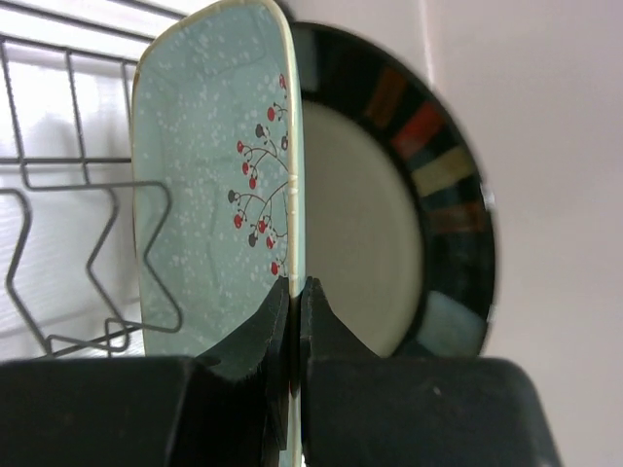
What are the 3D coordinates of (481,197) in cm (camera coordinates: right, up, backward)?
(6.3, 1.5, -14.4)

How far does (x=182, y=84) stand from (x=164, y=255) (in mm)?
91

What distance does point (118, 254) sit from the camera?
26.4cm

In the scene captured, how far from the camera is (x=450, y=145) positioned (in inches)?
5.83

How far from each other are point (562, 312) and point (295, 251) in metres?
0.254

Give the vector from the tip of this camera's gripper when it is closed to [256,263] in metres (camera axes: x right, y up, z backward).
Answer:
(-0.021, 0.007, -0.030)

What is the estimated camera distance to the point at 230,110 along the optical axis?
181 millimetres

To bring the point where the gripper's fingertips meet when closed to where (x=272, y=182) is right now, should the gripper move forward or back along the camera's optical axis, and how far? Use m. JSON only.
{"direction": "forward", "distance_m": 0.021}

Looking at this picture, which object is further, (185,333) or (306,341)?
(185,333)

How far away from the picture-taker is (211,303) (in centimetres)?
19.7

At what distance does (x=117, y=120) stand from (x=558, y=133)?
0.966 ft

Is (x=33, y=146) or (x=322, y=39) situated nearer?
(x=322, y=39)

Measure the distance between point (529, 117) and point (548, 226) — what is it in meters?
0.078

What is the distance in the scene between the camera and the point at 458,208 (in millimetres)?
152

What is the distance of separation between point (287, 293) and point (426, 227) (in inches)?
2.94

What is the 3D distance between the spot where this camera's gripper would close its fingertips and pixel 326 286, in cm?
5.5

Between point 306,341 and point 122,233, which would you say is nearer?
point 306,341

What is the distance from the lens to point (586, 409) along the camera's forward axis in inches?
11.61

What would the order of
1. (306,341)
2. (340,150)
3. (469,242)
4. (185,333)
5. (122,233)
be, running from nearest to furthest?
(306,341), (469,242), (340,150), (185,333), (122,233)

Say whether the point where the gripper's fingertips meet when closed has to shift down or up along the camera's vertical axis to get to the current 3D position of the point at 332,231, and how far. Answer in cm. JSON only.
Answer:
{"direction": "up", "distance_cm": 2.2}

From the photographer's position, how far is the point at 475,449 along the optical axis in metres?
0.029

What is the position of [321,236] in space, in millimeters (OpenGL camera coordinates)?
(4, 0, -199)

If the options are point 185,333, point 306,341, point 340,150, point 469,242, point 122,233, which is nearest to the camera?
point 306,341

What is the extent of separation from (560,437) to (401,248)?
270 millimetres

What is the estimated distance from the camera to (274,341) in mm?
85

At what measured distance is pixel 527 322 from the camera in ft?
1.001

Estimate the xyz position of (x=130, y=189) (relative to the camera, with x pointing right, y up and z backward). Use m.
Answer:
(-0.127, 0.033, -0.266)
